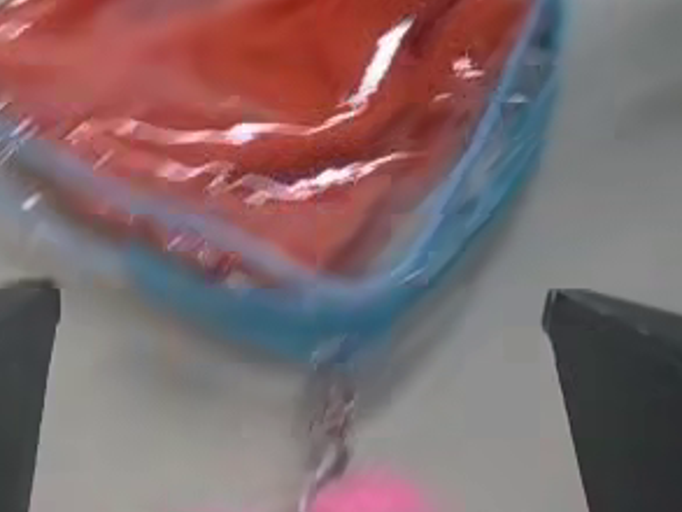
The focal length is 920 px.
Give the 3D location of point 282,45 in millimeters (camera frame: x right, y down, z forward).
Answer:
(-20, -71, 307)

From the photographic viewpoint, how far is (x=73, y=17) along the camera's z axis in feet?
1.01

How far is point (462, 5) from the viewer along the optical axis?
323mm

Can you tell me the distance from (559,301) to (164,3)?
0.802 feet

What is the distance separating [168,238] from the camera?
0.841 feet

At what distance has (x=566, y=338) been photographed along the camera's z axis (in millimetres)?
103

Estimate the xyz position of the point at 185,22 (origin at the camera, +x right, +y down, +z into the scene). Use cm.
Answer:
(-5.3, -8.0, 30.9)

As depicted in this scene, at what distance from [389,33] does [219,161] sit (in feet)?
0.27

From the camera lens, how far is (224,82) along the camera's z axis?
0.956 feet

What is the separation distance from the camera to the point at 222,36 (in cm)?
30.6

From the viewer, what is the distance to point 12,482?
78mm

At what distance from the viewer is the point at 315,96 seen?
0.963ft

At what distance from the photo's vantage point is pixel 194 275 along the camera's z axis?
0.25 m

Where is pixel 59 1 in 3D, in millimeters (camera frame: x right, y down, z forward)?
(-98, -89, 310)
